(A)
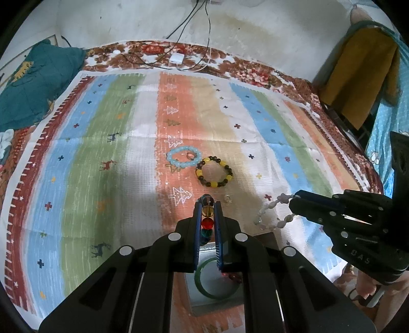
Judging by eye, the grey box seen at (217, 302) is 17.7 cm from the camera.
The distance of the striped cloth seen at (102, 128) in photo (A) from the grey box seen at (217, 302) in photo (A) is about 43.5 cm.
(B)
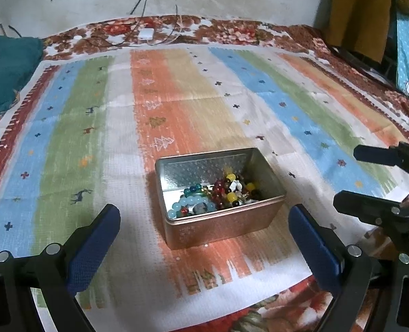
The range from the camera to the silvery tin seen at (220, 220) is 21.5 cm.
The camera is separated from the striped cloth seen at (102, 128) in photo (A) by 31.8 cm.
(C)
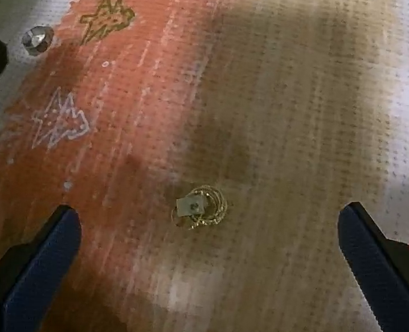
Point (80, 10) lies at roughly 20.3 cm from the camera.
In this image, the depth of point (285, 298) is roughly 14.1 cm.
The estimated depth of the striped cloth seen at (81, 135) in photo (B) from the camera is 36.0 cm.
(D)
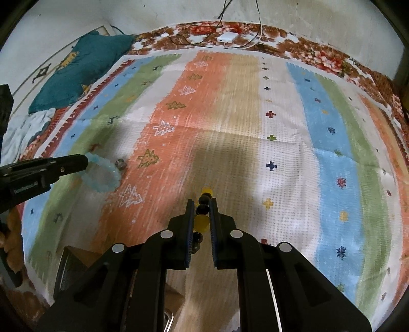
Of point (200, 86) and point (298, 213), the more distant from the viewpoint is point (200, 86).
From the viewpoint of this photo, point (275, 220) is 18.0 cm away.
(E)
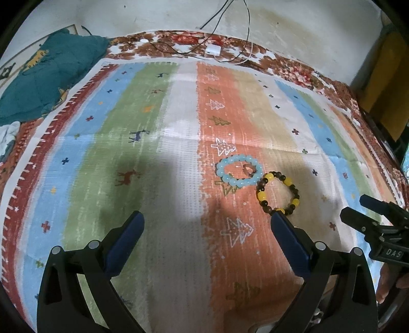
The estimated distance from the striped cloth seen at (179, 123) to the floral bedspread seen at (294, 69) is 82.7 cm.
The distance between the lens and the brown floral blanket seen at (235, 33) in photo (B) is 92.3 cm.
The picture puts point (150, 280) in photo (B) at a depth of 20.6 cm.
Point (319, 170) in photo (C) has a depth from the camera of 15.3 cm.
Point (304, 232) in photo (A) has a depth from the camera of 29.1 cm.
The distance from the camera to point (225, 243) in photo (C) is 15.2 cm.
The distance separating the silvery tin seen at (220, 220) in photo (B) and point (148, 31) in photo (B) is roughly 98.4 cm.
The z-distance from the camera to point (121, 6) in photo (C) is 19.6 cm.
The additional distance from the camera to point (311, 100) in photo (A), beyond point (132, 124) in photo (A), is 57.1 cm.
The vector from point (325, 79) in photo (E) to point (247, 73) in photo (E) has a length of 76.1 cm.
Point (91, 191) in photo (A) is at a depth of 22.8 cm.
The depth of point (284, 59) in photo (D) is 43.5 cm.
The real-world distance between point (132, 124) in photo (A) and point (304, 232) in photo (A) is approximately 48.6 cm.
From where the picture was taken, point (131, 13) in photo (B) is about 85.2 cm away.
